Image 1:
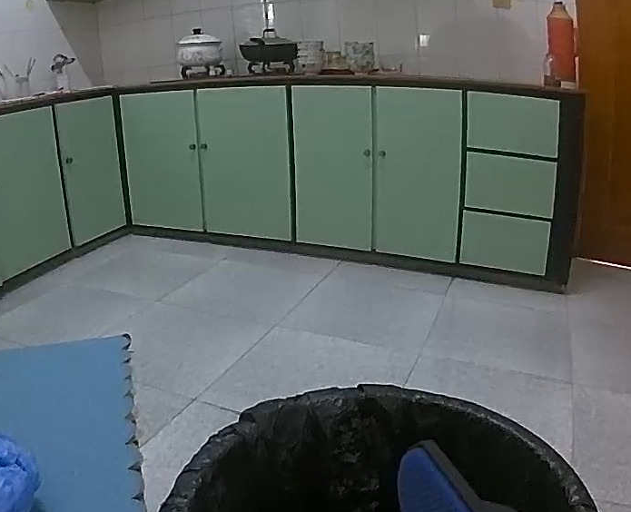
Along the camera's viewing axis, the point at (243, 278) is 2.16 m out.
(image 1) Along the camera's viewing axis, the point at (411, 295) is 2.00 m out.
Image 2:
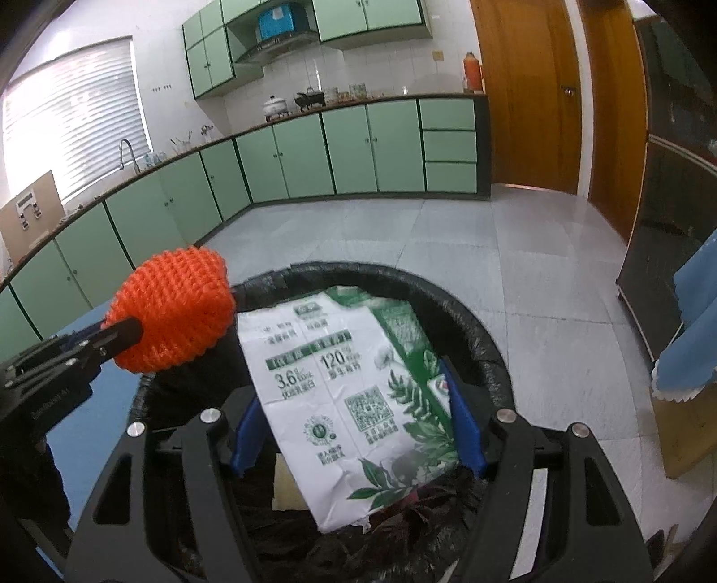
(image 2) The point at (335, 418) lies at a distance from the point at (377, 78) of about 2.45 m.
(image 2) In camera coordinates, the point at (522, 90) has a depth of 1.39 m.
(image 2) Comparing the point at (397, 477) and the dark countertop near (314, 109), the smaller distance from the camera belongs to the point at (397, 477).
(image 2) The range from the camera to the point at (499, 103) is 1.55 m.
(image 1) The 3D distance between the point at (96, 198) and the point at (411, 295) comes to 1.49 m.
